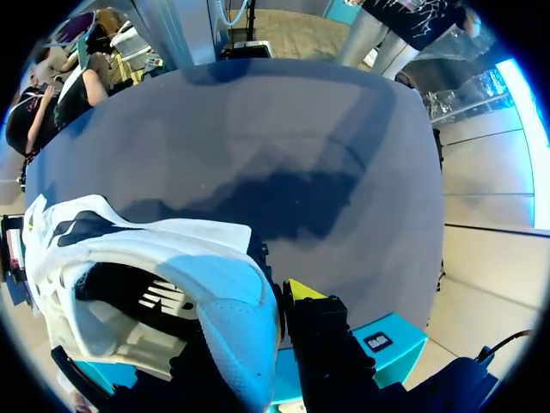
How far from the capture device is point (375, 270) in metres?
0.339

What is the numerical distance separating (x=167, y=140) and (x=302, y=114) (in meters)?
0.259

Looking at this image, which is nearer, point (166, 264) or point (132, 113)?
point (166, 264)

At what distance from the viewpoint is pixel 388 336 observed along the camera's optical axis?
0.274 m

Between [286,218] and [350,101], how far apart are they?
0.960 feet

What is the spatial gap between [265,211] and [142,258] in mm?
242

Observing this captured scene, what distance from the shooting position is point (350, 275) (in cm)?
33.0

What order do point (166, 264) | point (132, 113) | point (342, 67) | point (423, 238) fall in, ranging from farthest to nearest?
1. point (423, 238)
2. point (342, 67)
3. point (132, 113)
4. point (166, 264)

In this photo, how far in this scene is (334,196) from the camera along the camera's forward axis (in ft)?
1.053

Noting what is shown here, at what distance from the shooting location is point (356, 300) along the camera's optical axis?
0.335 meters

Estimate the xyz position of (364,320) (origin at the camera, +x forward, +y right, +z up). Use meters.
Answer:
(0.341, 0.221, -0.266)

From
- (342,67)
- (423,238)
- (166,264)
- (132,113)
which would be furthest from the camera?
(423,238)

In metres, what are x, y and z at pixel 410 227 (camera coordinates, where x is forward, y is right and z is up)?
(0.351, 0.334, -0.041)

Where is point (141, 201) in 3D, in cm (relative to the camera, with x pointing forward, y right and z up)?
(27.5, -24.8, 1.7)

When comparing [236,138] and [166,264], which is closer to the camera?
[166,264]

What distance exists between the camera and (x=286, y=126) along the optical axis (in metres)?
0.306

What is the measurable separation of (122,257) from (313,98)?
38.4cm

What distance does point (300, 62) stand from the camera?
305 mm

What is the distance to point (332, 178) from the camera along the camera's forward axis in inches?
12.58

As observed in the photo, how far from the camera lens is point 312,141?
1.027 ft

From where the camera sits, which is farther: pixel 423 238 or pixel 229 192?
pixel 423 238

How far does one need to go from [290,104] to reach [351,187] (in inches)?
7.83

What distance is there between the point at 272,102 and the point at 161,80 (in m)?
0.262
